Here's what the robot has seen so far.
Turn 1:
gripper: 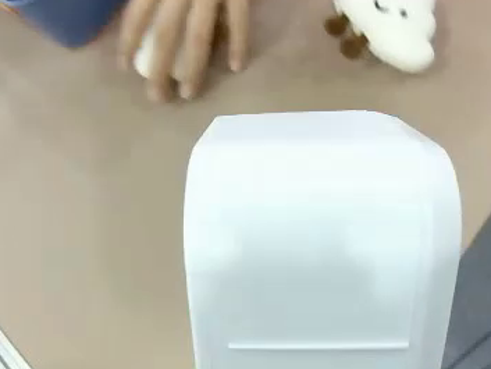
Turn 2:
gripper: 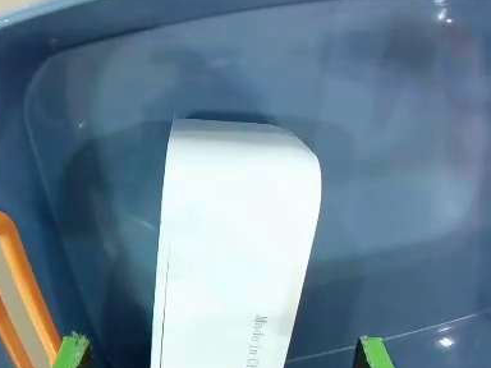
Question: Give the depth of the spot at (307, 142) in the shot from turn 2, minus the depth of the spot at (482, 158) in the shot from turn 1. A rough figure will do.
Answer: -136 mm

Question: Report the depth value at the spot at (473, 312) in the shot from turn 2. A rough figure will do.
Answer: 249 mm

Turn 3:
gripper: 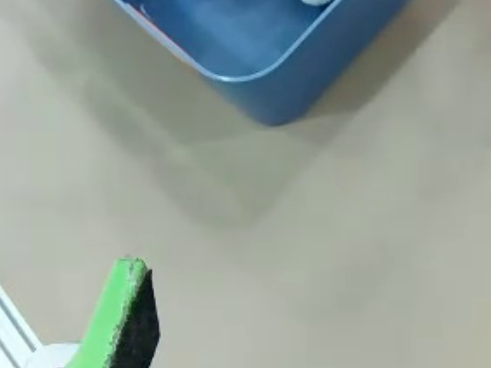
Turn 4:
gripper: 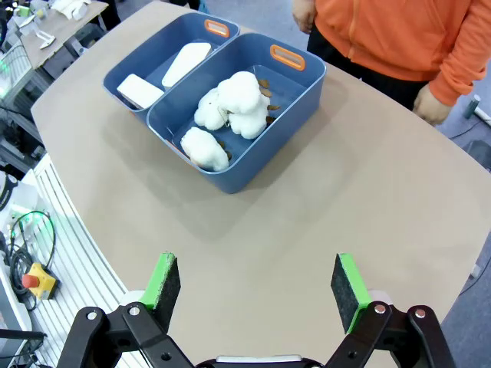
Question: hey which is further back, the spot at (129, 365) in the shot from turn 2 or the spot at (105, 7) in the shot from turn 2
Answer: the spot at (129, 365) in the shot from turn 2

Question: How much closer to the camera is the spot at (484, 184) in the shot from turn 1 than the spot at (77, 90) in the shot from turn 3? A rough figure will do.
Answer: 183 mm

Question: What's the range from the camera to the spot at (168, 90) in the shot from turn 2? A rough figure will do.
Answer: 194 mm

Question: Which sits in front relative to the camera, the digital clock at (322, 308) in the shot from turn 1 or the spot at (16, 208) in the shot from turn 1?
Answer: the digital clock at (322, 308) in the shot from turn 1

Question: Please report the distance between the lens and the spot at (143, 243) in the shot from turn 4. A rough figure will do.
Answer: 457 mm

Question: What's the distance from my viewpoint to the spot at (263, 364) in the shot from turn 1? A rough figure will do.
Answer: 82 mm

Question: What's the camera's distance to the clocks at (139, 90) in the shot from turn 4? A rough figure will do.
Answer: 492 mm

